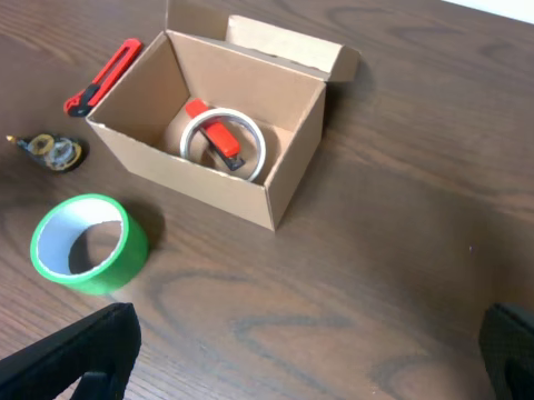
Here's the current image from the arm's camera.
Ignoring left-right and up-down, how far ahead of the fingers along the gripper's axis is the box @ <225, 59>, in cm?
It's 34.9 cm.
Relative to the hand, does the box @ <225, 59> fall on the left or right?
Left, as far as I can tell.
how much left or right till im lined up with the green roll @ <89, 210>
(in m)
Something like 0.227 m left.
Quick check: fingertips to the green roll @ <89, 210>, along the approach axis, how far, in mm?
That'd be 259 mm.
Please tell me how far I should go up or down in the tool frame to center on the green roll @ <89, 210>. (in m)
It's 0.094 m down in the gripper's frame.
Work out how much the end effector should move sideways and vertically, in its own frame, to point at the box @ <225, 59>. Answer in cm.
You'd move 9.2 cm left and 4.6 cm up.
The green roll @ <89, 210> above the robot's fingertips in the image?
Yes.
